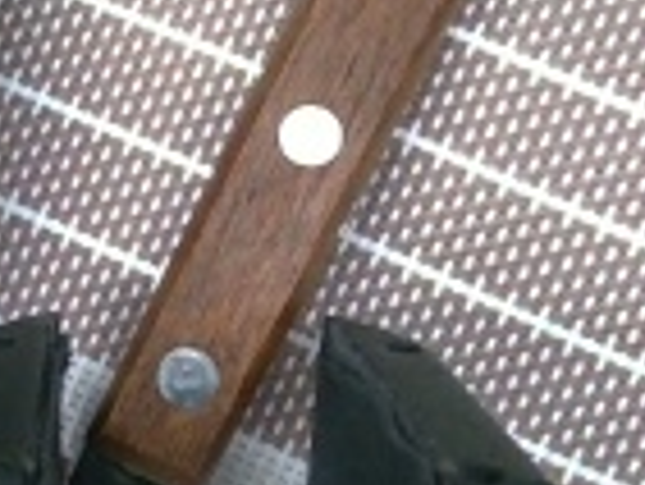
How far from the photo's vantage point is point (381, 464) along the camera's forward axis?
7.8 centimetres

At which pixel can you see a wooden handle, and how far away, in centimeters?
(313, 70), 9.4 centimeters

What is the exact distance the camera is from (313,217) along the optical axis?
92mm

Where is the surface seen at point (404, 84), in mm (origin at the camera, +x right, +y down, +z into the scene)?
(7, -14, 97)

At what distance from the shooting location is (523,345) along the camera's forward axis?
121 millimetres

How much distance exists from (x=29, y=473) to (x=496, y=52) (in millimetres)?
79

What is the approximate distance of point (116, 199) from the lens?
0.116 metres

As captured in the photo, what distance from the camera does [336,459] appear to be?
0.088 meters

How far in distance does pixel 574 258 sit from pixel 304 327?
3.1 centimetres

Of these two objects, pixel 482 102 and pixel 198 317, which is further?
pixel 482 102

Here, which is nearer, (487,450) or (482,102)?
(487,450)

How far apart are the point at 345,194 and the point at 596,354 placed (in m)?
0.043

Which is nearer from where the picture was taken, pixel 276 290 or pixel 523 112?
pixel 276 290

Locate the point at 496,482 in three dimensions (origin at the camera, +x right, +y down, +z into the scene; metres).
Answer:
(0.011, 0.016, 0.069)

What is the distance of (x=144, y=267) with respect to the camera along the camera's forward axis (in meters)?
0.116

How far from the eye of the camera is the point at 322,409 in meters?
0.091

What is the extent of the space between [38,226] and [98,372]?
19 mm

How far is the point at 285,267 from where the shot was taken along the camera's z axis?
9.1 centimetres
